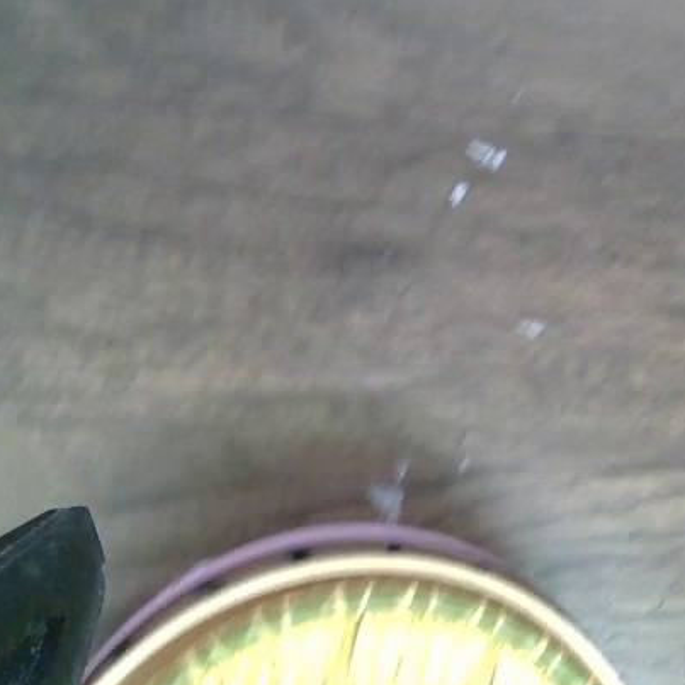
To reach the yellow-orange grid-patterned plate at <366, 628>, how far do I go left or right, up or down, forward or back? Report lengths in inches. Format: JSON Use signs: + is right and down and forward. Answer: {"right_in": -0.5, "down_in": 3.9, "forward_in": 2.6}
